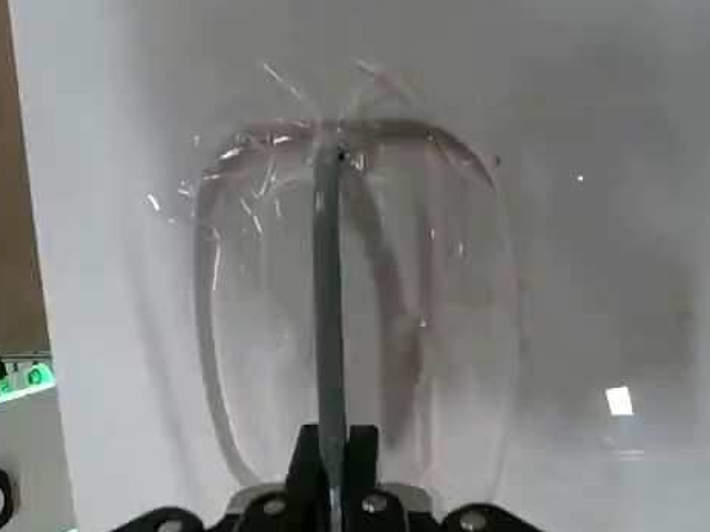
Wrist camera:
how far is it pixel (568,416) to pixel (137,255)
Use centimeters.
about 15.0 cm
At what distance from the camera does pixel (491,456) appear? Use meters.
about 0.191 m
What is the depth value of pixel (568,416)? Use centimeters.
about 18.7 cm
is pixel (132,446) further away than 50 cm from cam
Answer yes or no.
no
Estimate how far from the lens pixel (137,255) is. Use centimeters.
about 20.1 cm
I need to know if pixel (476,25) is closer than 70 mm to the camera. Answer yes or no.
no
